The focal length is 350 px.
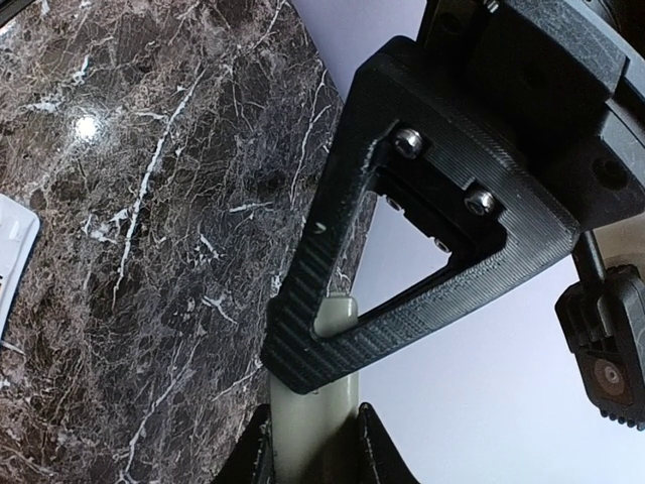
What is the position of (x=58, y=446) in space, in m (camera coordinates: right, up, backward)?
(-0.233, -0.186, -0.218)

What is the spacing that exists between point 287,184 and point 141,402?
14.16 inches

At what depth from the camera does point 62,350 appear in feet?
0.773

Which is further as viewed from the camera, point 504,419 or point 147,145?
point 504,419

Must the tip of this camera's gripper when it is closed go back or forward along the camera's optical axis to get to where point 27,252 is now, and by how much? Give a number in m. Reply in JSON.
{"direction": "forward", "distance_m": 0.106}

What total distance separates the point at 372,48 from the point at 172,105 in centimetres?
42.0

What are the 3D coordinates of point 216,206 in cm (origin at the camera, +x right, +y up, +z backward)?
(-11.4, 4.3, -39.5)

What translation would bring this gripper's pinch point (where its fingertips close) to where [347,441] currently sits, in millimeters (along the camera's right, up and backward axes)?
(9, 0, 13)

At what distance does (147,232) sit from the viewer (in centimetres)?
31.6

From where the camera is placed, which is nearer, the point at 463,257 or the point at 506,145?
the point at 506,145

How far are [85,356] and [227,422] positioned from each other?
0.233 m

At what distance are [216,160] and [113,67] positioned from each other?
16.4cm

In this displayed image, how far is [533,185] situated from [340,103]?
64.5 cm

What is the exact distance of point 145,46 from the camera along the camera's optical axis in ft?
0.937

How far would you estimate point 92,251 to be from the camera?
0.864ft

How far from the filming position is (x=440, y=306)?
0.071 metres

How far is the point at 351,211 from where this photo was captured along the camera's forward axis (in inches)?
2.98

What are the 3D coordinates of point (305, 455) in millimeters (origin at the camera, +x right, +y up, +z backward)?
(-2, -55, -78)

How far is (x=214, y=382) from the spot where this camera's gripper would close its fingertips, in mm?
350

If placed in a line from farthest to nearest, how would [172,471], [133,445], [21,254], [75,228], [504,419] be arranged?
[504,419] > [172,471] > [133,445] > [75,228] > [21,254]

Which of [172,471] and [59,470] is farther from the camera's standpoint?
[172,471]

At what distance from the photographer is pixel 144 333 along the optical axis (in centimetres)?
31.3

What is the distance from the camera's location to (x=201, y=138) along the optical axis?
0.366 m

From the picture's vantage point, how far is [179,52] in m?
0.323

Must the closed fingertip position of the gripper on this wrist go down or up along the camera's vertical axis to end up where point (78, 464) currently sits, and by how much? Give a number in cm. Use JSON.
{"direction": "down", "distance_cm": 16.1}

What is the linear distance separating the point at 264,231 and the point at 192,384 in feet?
0.734

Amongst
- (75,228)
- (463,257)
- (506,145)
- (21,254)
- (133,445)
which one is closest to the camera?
(506,145)
